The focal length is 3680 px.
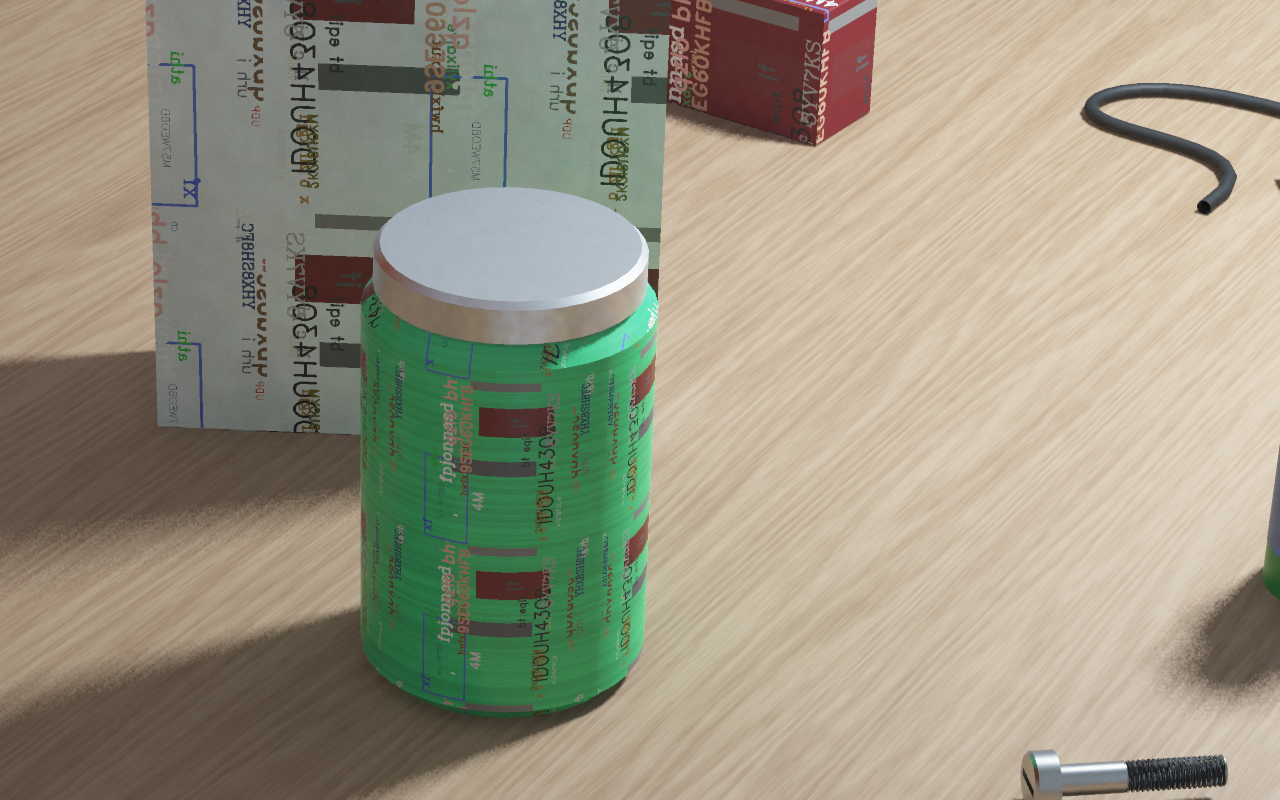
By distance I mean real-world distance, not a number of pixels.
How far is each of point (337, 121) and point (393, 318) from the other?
0.16 meters

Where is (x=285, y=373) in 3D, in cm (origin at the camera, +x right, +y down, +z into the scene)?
(-12.3, -0.9, 127.5)

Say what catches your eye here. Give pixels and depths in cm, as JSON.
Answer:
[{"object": "jar", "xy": [506, 450], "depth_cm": 108.0}]

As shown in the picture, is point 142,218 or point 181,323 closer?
point 181,323

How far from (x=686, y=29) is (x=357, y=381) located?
0.32 metres

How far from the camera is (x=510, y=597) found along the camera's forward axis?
110.4 centimetres

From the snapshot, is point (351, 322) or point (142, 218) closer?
point (351, 322)

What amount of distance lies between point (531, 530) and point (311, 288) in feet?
0.65

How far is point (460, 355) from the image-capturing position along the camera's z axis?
3.512ft

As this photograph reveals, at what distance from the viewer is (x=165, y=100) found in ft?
4.03

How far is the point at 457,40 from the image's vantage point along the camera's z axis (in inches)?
47.83

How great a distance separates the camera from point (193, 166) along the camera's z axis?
1238mm

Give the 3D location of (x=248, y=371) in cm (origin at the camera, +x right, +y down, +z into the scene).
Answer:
(-13.6, -1.0, 127.5)

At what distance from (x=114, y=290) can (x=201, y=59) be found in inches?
7.18

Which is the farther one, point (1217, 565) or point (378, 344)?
point (1217, 565)

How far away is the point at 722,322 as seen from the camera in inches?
54.11

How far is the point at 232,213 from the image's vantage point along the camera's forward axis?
49.07 inches

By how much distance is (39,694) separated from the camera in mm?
1134
